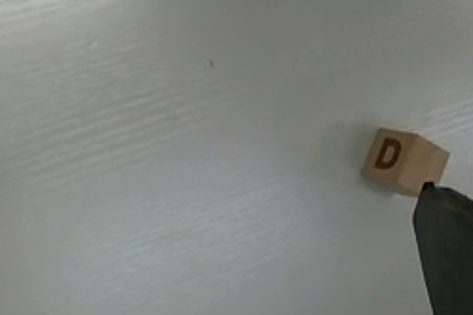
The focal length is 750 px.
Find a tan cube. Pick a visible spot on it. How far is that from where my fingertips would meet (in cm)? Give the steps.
Where the fingertips would meet: at (189, 199), depth: about 14.9 cm
Tan cube: at (403, 162), depth: about 39.8 cm
Forward = object depth - fingertip depth = 39.8 - 14.9 = 24.9 cm
Right of the fingertips: about 10.3 cm
Down from the fingertips: about 1.1 cm
Straight-line distance = sqrt(forward^2 + right^2 + down^2) = sqrt(24.9^2 + 10.3^2 + 1.1^2) = 27.0 cm
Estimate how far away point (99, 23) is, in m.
0.33
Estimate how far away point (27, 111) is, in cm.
32.0
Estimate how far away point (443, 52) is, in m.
0.44
